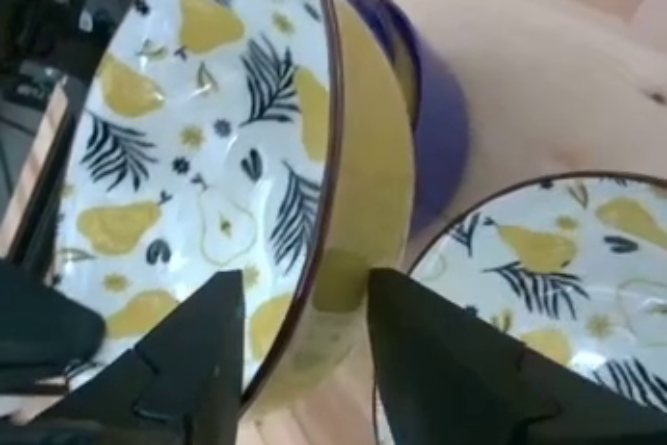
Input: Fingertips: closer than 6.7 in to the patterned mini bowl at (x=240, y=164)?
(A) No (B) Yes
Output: B
